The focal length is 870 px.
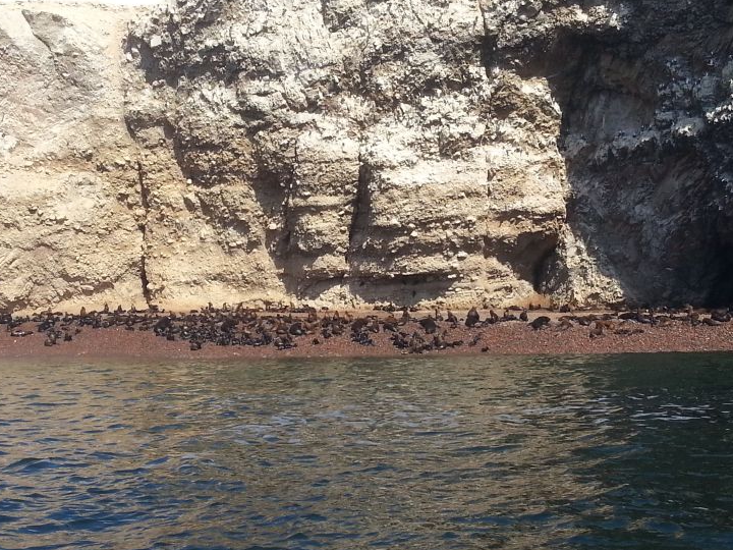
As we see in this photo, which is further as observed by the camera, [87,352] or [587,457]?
[87,352]

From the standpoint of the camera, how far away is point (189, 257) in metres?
31.3

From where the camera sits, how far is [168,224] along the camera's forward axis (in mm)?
31592

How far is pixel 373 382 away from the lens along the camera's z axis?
691 inches

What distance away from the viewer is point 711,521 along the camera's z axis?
27.8ft

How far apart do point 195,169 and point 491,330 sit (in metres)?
13.8

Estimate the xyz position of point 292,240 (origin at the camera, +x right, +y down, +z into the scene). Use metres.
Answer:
(-2.59, -1.20, 30.49)

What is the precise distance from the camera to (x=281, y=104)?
30.5 m

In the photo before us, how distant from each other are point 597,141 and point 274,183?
11193 millimetres

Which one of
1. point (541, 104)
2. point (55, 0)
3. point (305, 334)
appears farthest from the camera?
point (55, 0)

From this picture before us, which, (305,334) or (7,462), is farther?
(305,334)

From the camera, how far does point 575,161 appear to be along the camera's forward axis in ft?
95.8

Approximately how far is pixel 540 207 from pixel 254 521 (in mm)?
21502

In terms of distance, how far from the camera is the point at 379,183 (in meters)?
29.2

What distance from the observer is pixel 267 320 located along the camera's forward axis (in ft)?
84.5

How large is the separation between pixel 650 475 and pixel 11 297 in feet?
82.8

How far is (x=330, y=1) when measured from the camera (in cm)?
3098

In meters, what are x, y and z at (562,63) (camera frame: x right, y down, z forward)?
(6.55, -7.07, 29.11)

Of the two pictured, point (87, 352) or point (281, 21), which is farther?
point (281, 21)

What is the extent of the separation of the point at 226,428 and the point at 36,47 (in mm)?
24088

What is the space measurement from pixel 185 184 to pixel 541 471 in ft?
78.2

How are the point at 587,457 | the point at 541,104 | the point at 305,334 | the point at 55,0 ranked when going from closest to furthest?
the point at 587,457
the point at 305,334
the point at 541,104
the point at 55,0

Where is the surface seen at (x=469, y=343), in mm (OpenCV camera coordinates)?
(2647, 1760, 22347)
